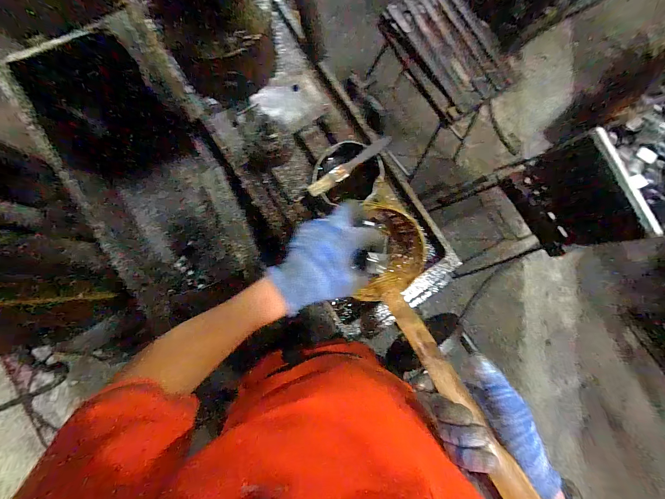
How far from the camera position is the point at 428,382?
0.320 m

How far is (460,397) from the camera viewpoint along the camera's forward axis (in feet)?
0.988

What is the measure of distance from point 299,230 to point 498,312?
4.348 ft

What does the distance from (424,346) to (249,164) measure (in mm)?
384

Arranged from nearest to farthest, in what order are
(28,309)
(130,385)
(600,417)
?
(130,385) → (28,309) → (600,417)

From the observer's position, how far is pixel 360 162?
43.9cm

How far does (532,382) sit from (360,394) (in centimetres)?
142.1

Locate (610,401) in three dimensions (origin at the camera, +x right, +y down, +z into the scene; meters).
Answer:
(1.228, 0.672, 1.266)

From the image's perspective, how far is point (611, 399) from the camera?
4.119ft

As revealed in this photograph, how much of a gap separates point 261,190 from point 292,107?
14.9 centimetres

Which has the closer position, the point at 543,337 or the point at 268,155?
the point at 268,155

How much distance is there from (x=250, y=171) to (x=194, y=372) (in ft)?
1.052

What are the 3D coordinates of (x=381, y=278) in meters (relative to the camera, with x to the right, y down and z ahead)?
(0.075, 0.043, 0.435)

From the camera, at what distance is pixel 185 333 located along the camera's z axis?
290 mm

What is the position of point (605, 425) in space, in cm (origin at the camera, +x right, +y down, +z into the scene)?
(120.7, 78.0, 126.9)

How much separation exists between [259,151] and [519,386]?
4.947 feet

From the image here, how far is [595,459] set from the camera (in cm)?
130.1

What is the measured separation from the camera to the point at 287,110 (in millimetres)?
483

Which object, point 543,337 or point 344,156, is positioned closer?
point 344,156

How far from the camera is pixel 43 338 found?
31.7cm

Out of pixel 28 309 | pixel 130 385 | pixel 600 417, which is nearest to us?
pixel 130 385

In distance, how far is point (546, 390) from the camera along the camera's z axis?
4.374 feet
